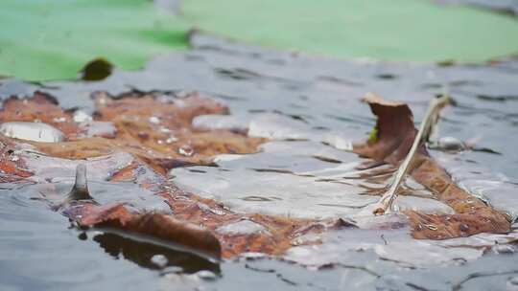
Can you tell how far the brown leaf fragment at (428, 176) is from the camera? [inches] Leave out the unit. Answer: 24.4
